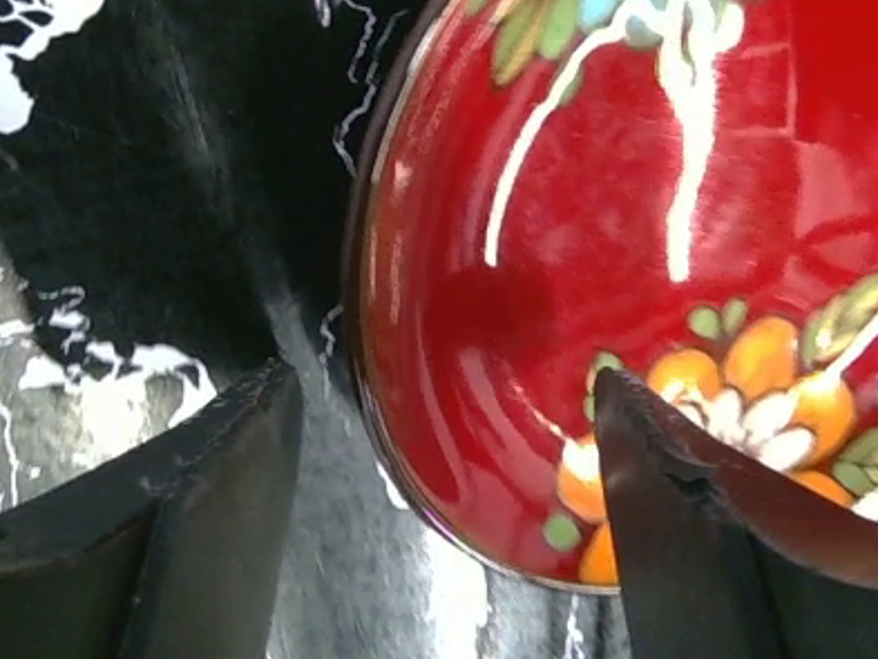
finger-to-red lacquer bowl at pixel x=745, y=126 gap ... 71 millimeters
